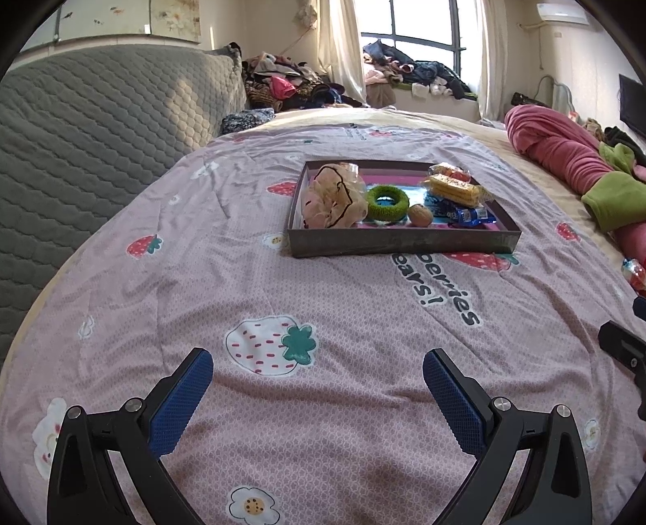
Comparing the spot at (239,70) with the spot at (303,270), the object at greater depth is the spot at (239,70).
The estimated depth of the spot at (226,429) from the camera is 13.3 centimeters.
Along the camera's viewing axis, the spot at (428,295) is 22.5 centimeters out.
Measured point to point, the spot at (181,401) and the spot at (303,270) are 19.7 centimeters apart.
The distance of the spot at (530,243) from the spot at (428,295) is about 22.1 centimeters.
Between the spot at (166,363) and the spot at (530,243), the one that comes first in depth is the spot at (166,363).
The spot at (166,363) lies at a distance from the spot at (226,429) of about 8.3 centimeters.
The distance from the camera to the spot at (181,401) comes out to 7.5 centimeters.
